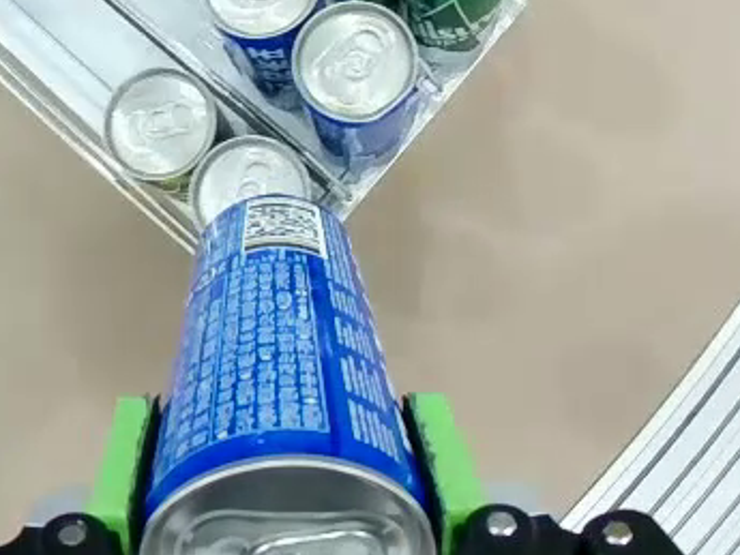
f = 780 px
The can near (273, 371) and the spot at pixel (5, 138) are 396 mm apart.
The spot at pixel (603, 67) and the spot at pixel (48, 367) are 390 mm apart.
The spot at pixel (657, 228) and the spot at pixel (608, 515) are 375 mm apart.
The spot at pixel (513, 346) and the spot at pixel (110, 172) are 263 mm apart.
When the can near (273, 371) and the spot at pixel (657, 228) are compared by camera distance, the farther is the spot at pixel (657, 228).
